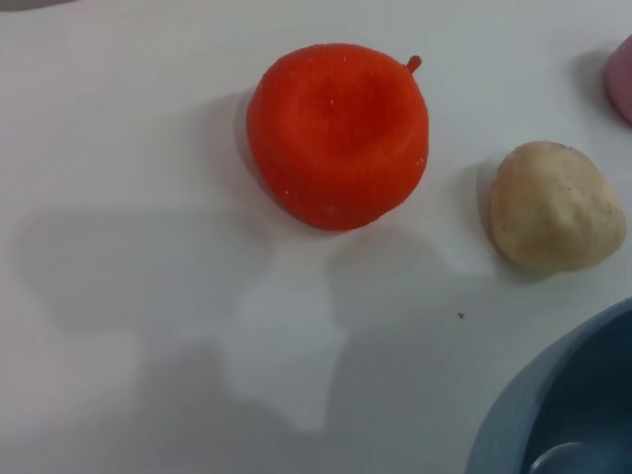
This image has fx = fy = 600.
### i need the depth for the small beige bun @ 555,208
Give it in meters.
0.277 meters

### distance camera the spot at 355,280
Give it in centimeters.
27.7 centimeters

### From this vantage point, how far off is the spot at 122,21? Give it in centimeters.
30.4 centimeters

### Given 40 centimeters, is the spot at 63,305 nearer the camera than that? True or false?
true

